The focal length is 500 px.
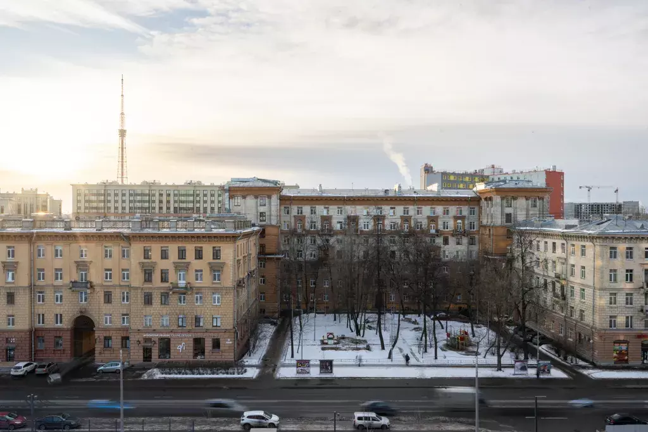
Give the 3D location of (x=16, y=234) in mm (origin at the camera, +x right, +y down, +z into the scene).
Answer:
(-31785, 1895, 51406)

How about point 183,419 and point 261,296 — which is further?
point 261,296

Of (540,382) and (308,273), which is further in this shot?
(308,273)

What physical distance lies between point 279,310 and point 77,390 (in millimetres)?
36005

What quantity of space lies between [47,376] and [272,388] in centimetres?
2244

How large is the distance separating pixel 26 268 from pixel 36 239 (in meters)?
3.12

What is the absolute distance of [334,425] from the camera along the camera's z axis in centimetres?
3422

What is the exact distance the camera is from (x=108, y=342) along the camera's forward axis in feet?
171

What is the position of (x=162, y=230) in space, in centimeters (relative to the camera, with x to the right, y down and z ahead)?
(-1678, 151, 5169)

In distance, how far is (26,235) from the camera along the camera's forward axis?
51.5 meters

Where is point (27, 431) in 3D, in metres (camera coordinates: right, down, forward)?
(-20.54, 14.91, 34.50)

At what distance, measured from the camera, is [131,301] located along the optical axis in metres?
51.1

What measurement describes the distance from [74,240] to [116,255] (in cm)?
463

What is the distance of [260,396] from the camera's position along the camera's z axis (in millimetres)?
42281

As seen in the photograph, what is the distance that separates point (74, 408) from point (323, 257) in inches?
1765

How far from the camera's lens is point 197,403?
40344 millimetres

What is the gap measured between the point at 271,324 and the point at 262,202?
19.1m

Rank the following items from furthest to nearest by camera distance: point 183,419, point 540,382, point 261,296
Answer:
point 261,296
point 540,382
point 183,419

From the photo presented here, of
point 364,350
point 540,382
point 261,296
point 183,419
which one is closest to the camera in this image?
point 183,419

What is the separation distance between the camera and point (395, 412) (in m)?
38.3

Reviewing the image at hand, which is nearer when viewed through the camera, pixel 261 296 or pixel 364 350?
pixel 364 350

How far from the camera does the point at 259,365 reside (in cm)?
5134

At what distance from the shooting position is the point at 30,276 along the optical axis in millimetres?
51812
